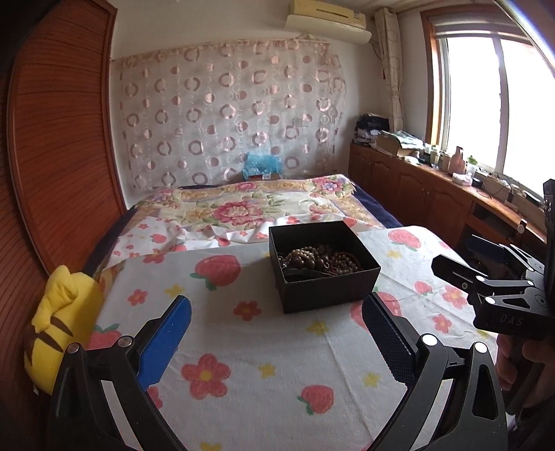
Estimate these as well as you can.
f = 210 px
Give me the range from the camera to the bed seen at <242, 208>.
116.5 cm
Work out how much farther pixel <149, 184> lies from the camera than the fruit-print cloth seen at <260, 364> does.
166.5 cm
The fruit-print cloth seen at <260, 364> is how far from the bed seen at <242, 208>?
102.2 cm
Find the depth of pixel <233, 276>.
32.0 cm
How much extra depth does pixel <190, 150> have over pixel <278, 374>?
162.2 cm
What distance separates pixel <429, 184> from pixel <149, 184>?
248.4 cm
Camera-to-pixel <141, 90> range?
135.6 cm
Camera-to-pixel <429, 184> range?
119.6 cm
